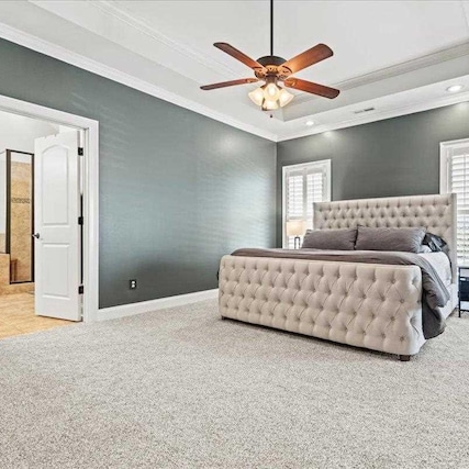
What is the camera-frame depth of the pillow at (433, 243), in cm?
440.6
